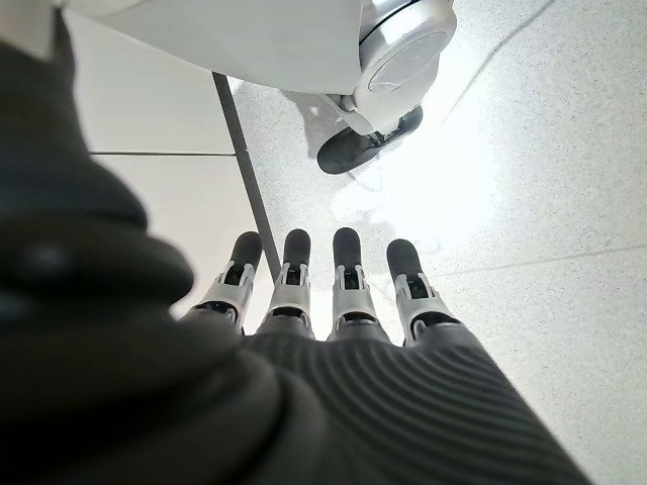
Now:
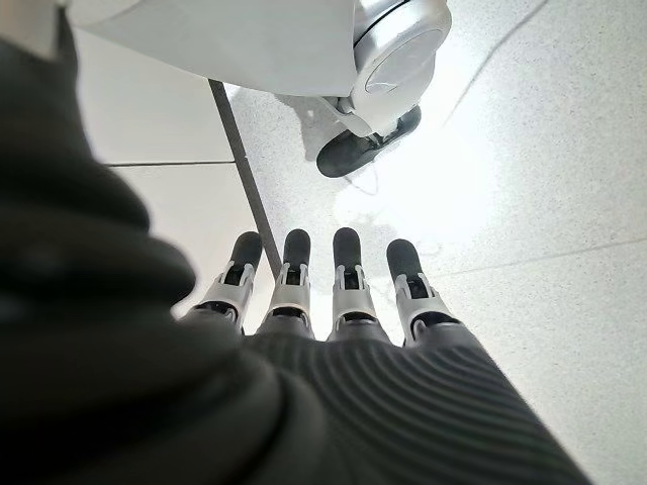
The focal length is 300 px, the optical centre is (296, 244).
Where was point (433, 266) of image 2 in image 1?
[429, 266]
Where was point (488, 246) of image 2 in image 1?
[484, 248]
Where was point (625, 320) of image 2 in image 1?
[616, 327]
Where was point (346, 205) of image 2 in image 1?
[344, 202]
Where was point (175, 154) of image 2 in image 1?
[175, 145]
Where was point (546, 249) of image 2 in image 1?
[541, 253]
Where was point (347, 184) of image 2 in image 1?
[348, 181]
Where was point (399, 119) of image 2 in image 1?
[401, 119]
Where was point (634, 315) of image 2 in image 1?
[625, 322]
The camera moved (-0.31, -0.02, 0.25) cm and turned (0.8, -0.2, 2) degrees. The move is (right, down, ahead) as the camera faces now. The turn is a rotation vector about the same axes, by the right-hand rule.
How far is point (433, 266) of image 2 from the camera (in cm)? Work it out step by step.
Same point in image 1: (429, 266)
Lens distortion: small
Without the rotation = (429, 266) rotated by (-0.8, 0.2, -2) degrees = (431, 266)
Shift in x = 431 − 433 = -2 px, too small to triangulate
Estimated depth ≈ 52.9 cm
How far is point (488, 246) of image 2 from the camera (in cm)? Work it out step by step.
Same point in image 1: (484, 248)
Lens distortion: small
Without the rotation = (484, 248) rotated by (-0.8, 0.2, -2) degrees = (486, 246)
Shift in x = 486 − 488 = -2 px, too small to triangulate
Estimated depth ≈ 49.6 cm
